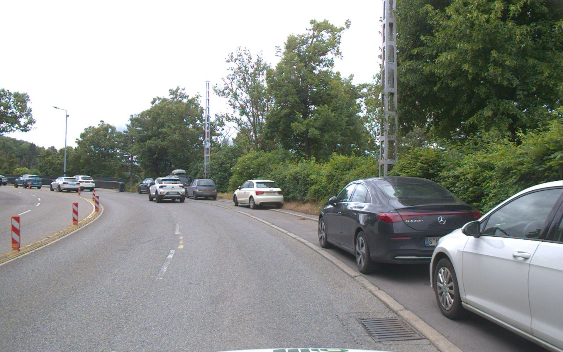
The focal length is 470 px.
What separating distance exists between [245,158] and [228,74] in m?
14.6

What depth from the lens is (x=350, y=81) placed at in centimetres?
3020

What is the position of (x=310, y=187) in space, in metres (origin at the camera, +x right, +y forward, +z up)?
(1.09, 21.55, -0.62)

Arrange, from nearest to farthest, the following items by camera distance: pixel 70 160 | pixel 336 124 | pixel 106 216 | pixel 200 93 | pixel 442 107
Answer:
1. pixel 442 107
2. pixel 106 216
3. pixel 336 124
4. pixel 200 93
5. pixel 70 160

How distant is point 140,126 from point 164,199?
819 inches

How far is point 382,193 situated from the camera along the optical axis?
7.46 m

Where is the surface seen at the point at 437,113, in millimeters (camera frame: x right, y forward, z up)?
(5089, 15907, 1897)

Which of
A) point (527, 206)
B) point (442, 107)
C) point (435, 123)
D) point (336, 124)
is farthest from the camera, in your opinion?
point (336, 124)

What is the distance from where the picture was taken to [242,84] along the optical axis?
47.1 metres

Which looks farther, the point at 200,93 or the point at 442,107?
the point at 200,93

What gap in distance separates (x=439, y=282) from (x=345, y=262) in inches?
122

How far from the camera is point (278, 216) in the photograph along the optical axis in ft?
63.4

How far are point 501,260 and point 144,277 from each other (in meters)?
5.34

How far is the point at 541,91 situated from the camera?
37.4 ft

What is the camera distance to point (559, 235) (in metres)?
3.50

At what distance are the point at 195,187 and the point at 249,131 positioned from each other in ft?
45.1

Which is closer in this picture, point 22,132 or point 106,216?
point 106,216

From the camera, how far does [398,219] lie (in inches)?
266

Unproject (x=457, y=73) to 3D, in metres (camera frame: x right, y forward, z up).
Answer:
(4.44, 12.23, 2.46)

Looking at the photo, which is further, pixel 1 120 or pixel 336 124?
pixel 1 120

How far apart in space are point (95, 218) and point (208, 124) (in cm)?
2174

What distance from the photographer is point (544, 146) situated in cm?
686

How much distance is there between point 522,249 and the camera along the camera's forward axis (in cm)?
383
